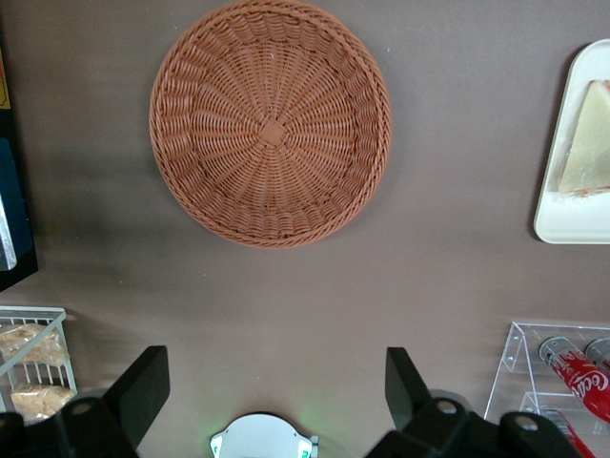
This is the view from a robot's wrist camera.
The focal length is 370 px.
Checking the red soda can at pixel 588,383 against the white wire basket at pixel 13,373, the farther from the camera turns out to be the white wire basket.
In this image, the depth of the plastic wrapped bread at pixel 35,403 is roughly 63.0 centimeters.
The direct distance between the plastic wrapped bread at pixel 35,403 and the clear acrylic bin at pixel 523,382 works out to 83.8 centimeters.
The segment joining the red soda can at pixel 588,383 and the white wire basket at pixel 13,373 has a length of 91.3 centimeters.
